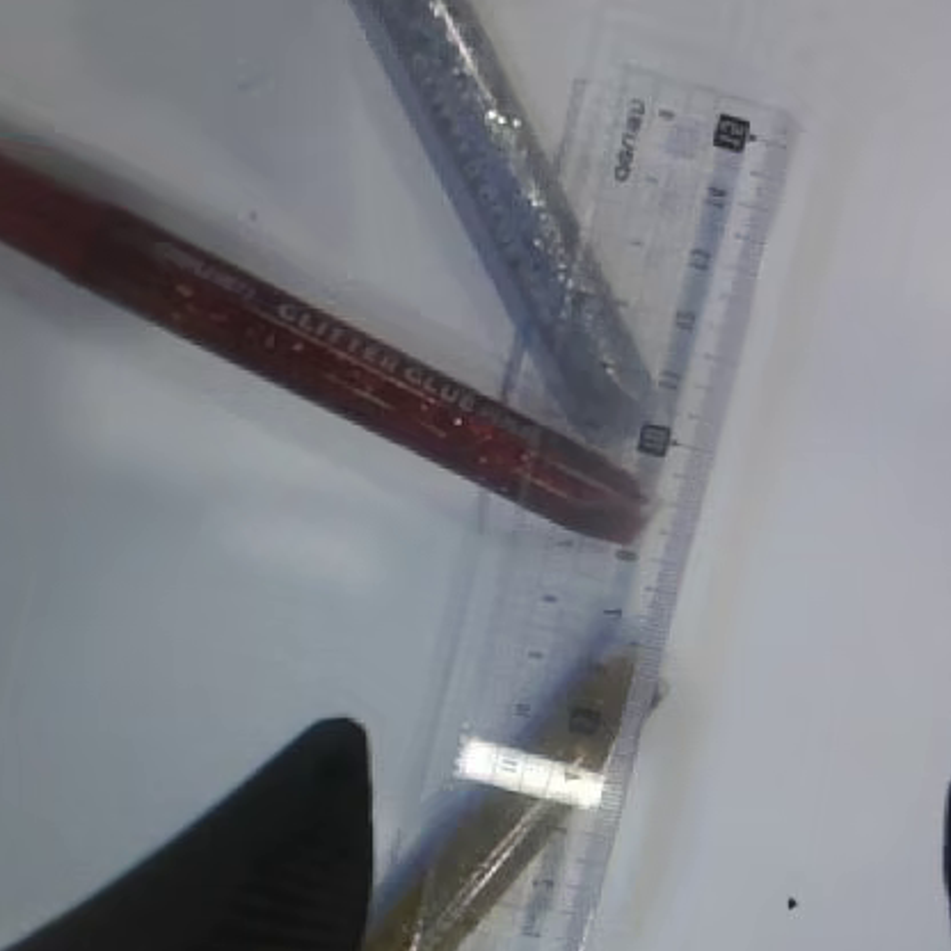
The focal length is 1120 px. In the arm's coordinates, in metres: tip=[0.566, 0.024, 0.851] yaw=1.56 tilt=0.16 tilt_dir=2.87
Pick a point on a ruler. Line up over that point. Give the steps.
Ruler: pixel (673, 163)
Where the gripper would land: (638, 597)
Error right in the picture ≈ 0.004 m
Error up in the picture ≈ 0.071 m
Picture right, in the arm's axes = (cos(yaw), sin(yaw)) = (cos(1.56), sin(1.56)) = (0.011, 1.000)
Picture up, in the arm's axes = (-sin(yaw), cos(yaw)) = (-1.000, 0.011)
Move = error right * picture right + error up * picture up = 0.004 * (0.011, 1.000) + 0.071 * (-1.000, 0.011) = (-0.071, 0.005) m
New position = tip + move = (0.566, 0.024) + (-0.071, 0.005) = (0.495, 0.029) m
Length of the move = sqrt((-0.071)^2 + 0.005^2) = 0.071 m
Lined up before the move (within 0.02 m)? 0.071 >= 0.02, so no
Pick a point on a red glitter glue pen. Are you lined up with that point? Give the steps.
Red glitter glue pen: pixel (108, 250)
Where the gripper would land: (638, 597)
Error right in the picture ≈ -0.082 m
Error up in the picture ≈ 0.056 m
Picture right, in the arm's axes = (cos(yaw), sin(yaw)) = (cos(1.56), sin(1.56)) = (0.011, 1.000)
Picture up, in the arm's axes = (-sin(yaw), cos(yaw)) = (-1.000, 0.011)
Move = error right * picture right + error up * picture up = -0.082 * (0.011, 1.000) + 0.056 * (-1.000, 0.011) = (-0.057, -0.081) m
New position = tip + move = (0.566, 0.024) + (-0.057, -0.081) = (0.509, -0.057) m
Length of the move = sqrt((-0.057)^2 + (-0.081)^2) = 0.099 m
Lined up (within 0.02 m)? 0.099 >= 0.02, so no
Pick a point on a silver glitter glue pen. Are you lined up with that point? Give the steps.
Silver glitter glue pen: pixel (435, 49)
Where the gripper would land: (638, 597)
Error right in the picture ≈ -0.032 m
Error up in the picture ≈ 0.087 m
Picture right, in the arm's axes = (cos(yaw), sin(yaw)) = (cos(1.56), sin(1.56)) = (0.011, 1.000)
Picture up, in the arm's axes = (-sin(yaw), cos(yaw)) = (-1.000, 0.011)
Move = error right * picture right + error up * picture up = -0.032 * (0.011, 1.000) + 0.087 * (-1.000, 0.011) = (-0.087, -0.031) m
New position = tip + move = (0.566, 0.024) + (-0.087, -0.031) = (0.479, -0.007) m
Length of the move = sqrt((-0.087)^2 + (-0.031)^2) = 0.092 m
Lined up (within 0.02 m)? 0.092 >= 0.02, so no
